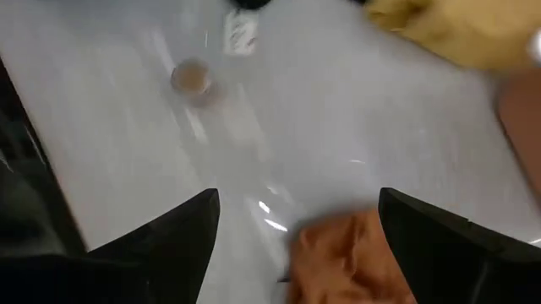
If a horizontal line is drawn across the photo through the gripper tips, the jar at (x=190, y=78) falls above it.
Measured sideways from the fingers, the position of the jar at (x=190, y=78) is 10.4 cm left.
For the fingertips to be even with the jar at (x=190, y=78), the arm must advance 22.4 cm.
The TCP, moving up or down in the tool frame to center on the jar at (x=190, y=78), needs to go 2.6 cm up.
